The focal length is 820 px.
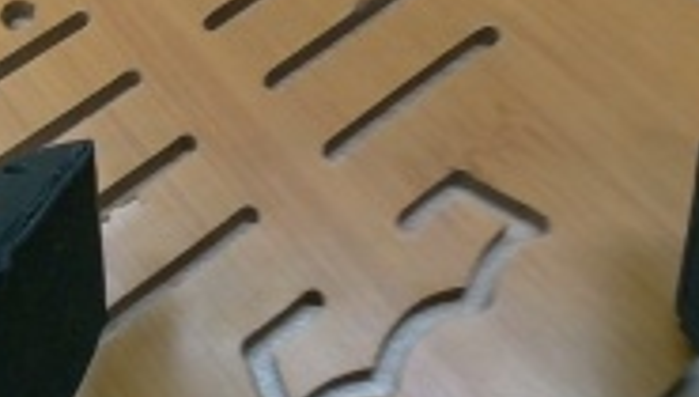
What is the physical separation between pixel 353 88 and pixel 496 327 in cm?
4.2

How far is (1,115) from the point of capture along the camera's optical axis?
0.126 metres

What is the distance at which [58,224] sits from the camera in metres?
0.080

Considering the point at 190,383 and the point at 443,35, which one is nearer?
the point at 190,383

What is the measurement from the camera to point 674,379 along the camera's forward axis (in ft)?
0.357

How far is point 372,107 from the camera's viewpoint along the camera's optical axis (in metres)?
0.126

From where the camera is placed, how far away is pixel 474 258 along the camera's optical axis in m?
0.116

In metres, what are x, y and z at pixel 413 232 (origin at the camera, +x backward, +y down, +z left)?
(-0.118, 0.005, -0.009)

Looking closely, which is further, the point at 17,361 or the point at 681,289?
the point at 681,289

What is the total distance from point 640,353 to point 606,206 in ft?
0.070

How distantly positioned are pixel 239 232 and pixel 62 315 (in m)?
0.041

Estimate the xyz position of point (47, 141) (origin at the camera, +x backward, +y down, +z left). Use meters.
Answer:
(-0.125, -0.009, 0.047)

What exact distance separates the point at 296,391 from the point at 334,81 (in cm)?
4.8

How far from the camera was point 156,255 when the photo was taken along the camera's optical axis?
117mm

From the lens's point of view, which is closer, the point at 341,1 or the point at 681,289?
the point at 681,289

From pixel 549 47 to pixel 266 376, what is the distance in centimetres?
6.7

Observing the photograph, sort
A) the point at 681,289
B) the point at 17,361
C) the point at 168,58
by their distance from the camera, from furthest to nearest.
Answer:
1. the point at 168,58
2. the point at 681,289
3. the point at 17,361

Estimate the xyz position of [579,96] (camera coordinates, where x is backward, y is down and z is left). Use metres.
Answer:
(-0.127, -0.016, -0.035)

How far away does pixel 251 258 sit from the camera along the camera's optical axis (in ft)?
0.383

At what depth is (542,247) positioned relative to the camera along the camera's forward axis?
117mm

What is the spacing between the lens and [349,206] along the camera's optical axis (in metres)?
0.120

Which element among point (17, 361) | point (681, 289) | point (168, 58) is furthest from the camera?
point (168, 58)
